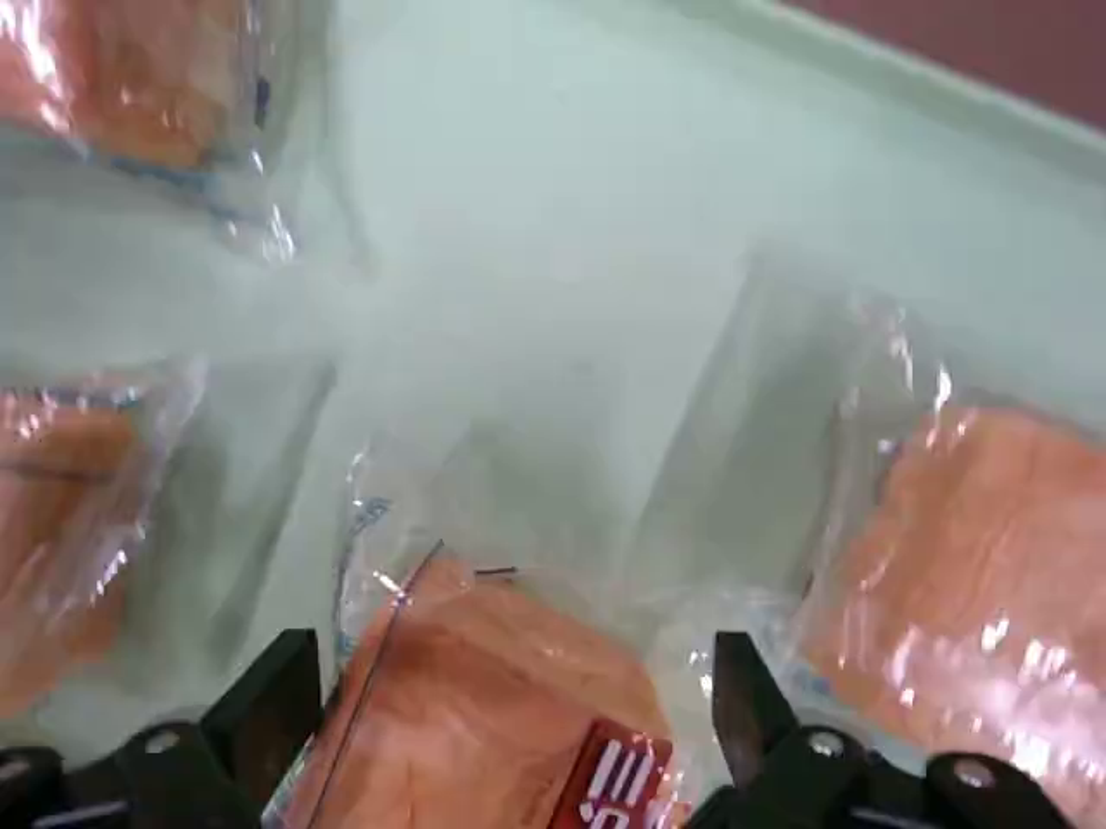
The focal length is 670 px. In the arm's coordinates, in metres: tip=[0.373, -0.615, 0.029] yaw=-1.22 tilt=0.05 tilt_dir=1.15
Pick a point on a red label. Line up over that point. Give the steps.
Red label: at (616, 778)
Going straight down, the gripper lands at: (520, 641)
Gap right in the picture ≈ 0.022 m
Gap up in the picture ≈ -0.016 m
Picture right, in the arm's axes = (cos(yaw), sin(yaw)) = (cos(-1.22), sin(-1.22)) = (0.344, -0.939)
Picture up, in the arm's axes = (-sin(yaw), cos(yaw)) = (0.939, 0.344)
Move = gap right × picture right + gap up × picture up = 0.022 × (0.344, -0.939) + (-0.016) × (0.939, 0.344) = (-0.007, -0.026) m
Target = tip + move = (0.373, -0.615) + (-0.007, -0.026) = (0.366, -0.641) m
Distance to move = √((-0.007)² + (-0.026)²) = 0.027 m
Lined up before the move (within 0.02 m)? 0.027 ≥ 0.02, so no
